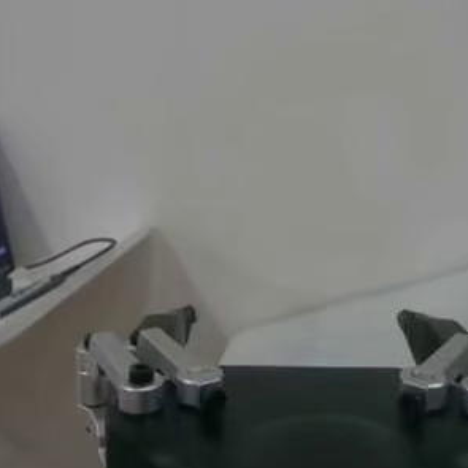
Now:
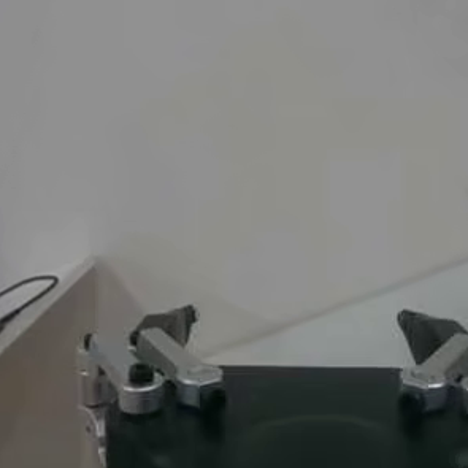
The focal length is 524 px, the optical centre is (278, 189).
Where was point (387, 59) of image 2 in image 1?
[442, 51]
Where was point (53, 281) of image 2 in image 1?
[111, 243]
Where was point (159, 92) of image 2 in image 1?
[219, 74]
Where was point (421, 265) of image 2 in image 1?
[463, 258]
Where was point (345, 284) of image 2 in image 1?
[385, 270]
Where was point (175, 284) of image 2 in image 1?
[223, 257]
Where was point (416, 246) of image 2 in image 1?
[459, 239]
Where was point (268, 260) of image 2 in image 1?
[312, 241]
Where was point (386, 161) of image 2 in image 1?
[434, 152]
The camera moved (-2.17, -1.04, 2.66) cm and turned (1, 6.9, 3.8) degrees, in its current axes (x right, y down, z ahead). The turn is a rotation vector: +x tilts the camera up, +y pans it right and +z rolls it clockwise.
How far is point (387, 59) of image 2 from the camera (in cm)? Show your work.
Match in image 1: (442, 51)
Lens distortion: small
Without the rotation = (442, 51) rotated by (-1, -6.9, -3.8) degrees = (366, 56)
Disparity in x = 366 - 387 = -21 px
Pixels from centre = 366 - 278 = 88 px
Depth = (focal length · move right - pixels from centre · move ahead) / disparity = (524 · (-2.17) - 88 · 2.66) / (-21) = (-1137.08 - 234.08) / (-21) = -1371.16 / (-21) = 65.3 cm
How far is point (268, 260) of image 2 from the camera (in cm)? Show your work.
Match in image 1: (312, 241)
Lens distortion: small
Without the rotation = (312, 241) rotated by (-1, -6.9, -3.8) degrees = (253, 250)
Disparity in x = 253 - 268 = -15 px
Pixels from centre = 253 - 278 = -25 px
Depth = (focal length · move right - pixels from centre · move ahead) / disparity = (524 · (-2.17) - (-25) · 2.66) / (-15) = (-1137.08 - (-66.5)) / (-15) = -1070.58 / (-15) = 71.4 cm
